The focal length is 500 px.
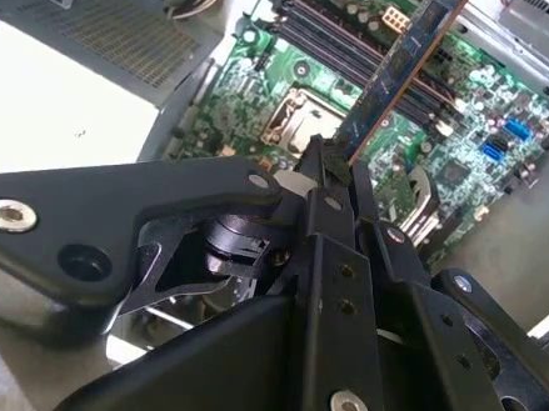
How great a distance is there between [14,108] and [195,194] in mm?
185

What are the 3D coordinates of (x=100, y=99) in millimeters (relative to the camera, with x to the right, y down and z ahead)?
(-80, -49, 235)

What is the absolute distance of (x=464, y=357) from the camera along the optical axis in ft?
0.264

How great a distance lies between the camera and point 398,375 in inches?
3.22

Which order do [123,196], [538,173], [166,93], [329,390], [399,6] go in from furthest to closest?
[538,173], [399,6], [166,93], [123,196], [329,390]

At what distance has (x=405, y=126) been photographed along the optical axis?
371 millimetres

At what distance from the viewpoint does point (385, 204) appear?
373mm

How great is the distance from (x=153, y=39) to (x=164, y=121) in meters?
0.051

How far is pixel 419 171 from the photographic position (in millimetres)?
358

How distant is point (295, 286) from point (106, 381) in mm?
39

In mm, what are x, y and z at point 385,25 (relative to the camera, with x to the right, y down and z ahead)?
(76, -123, 328)

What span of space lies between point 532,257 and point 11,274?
0.340m

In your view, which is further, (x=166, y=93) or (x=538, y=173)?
(x=538, y=173)

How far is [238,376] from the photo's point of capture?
70 millimetres

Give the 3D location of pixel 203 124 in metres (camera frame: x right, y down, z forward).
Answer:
(-0.055, -0.064, 0.391)

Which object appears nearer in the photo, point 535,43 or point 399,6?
point 535,43

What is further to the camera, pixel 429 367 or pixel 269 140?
pixel 269 140

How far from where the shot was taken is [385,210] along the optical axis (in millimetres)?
369

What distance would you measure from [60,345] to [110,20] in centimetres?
25.6

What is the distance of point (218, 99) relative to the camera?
379 mm

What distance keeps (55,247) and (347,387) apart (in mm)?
44

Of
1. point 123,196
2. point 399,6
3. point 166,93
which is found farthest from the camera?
point 399,6

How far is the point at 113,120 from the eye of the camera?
24.0 cm
